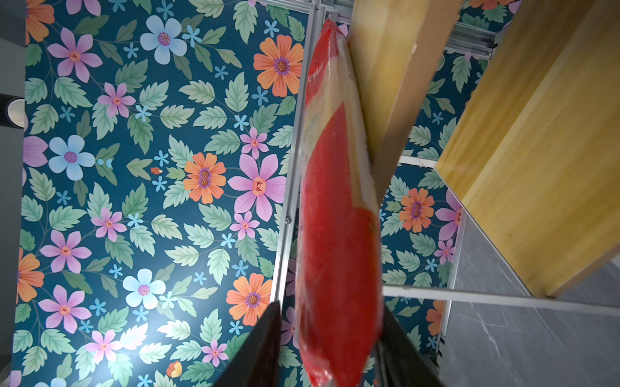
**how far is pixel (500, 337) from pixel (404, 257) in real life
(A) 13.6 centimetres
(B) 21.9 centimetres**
(B) 21.9 centimetres

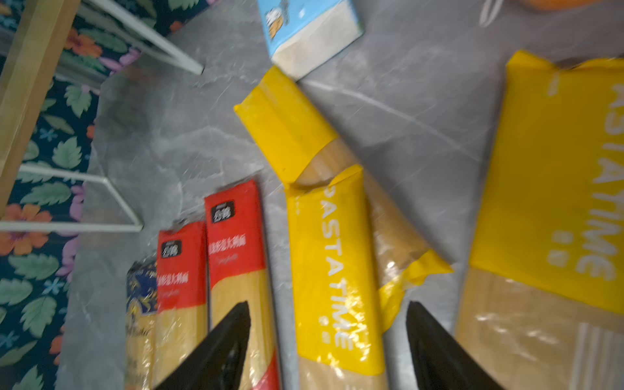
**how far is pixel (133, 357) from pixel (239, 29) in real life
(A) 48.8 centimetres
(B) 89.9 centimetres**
(A) 48.8 centimetres

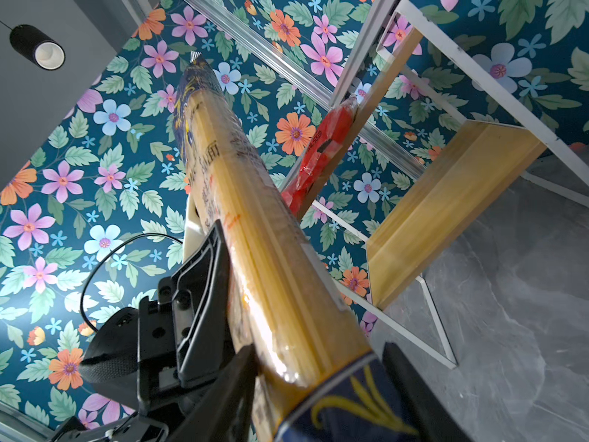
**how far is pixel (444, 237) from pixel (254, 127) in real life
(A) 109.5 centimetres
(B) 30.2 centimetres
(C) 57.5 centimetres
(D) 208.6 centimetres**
(C) 57.5 centimetres

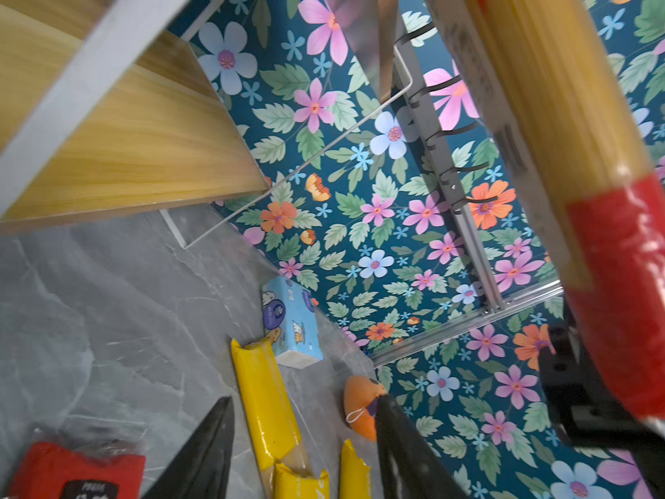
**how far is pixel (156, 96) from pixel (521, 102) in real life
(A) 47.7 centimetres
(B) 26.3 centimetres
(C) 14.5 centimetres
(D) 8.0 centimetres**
(B) 26.3 centimetres

